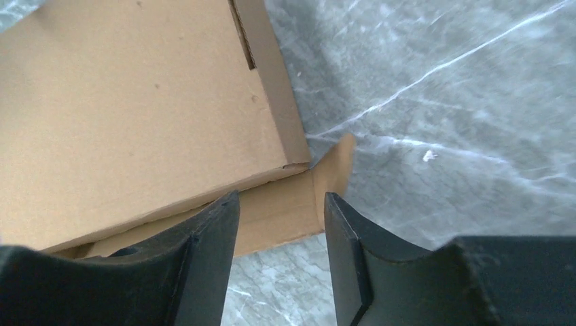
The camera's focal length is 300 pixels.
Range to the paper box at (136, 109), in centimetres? 20.0 cm
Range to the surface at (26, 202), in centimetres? 23.2 cm
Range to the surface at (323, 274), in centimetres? 23.5 cm
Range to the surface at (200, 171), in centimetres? 18.9 cm
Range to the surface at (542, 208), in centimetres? 19.1 cm
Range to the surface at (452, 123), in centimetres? 20.4 cm
